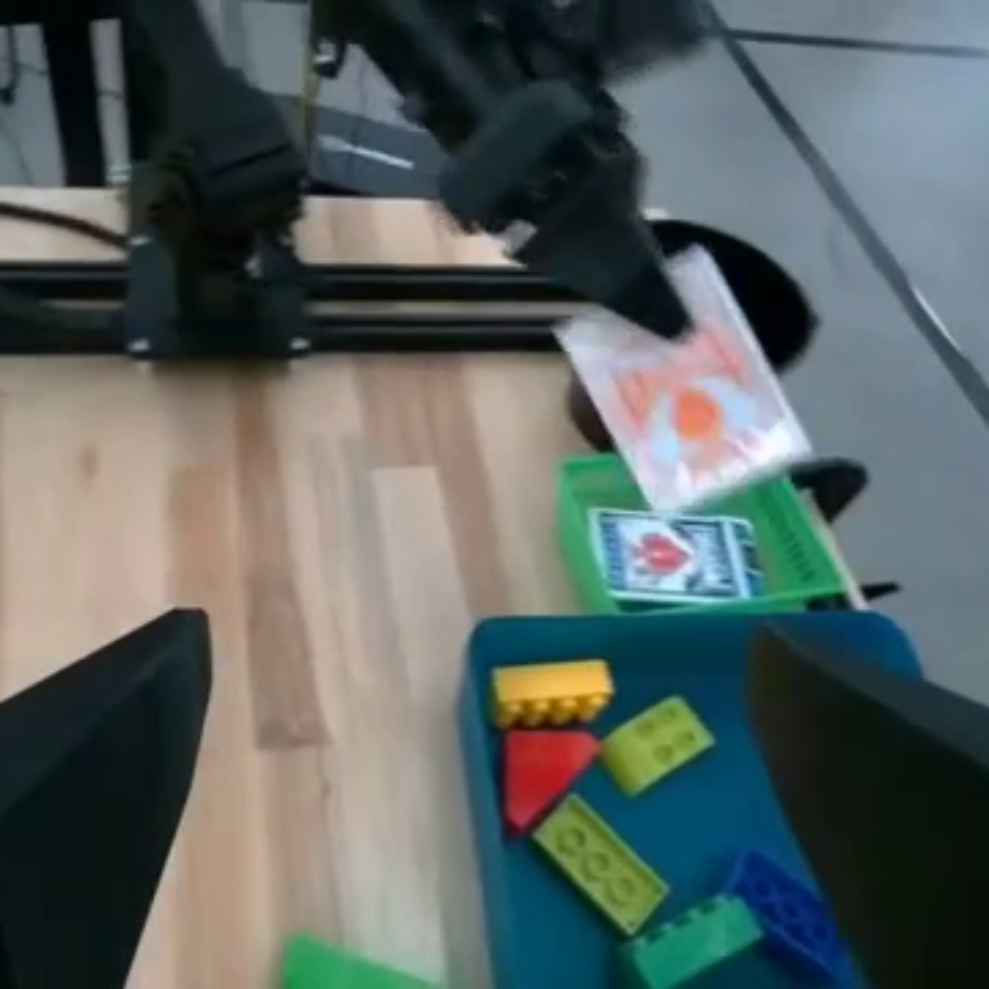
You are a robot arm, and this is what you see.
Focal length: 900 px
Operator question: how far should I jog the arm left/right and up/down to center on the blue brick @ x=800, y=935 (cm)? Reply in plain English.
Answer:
Shift 18.6 centimeters right and 29.7 centimeters down.
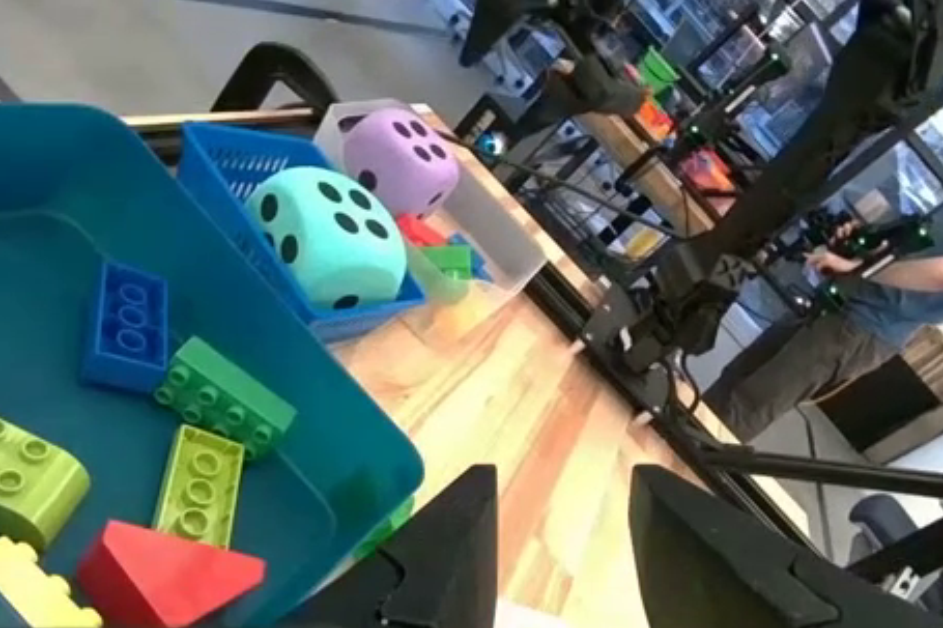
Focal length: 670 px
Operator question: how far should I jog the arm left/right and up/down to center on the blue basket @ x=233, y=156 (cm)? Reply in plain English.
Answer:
Shift 19.3 centimeters left and 4.2 centimeters up.
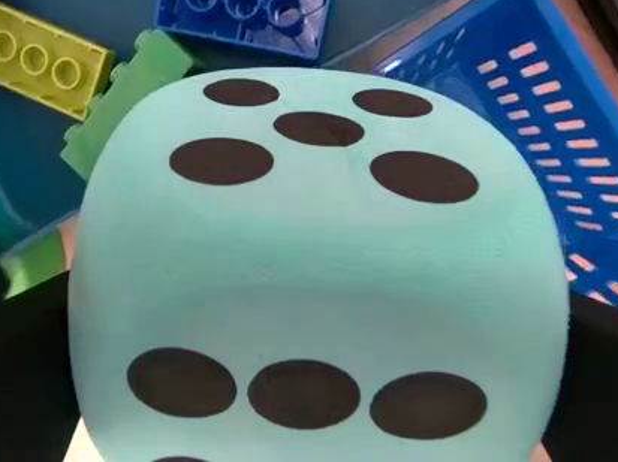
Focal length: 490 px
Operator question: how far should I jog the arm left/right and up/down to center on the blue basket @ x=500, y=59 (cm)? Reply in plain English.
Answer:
Shift 7.5 centimeters right and 4.1 centimeters up.
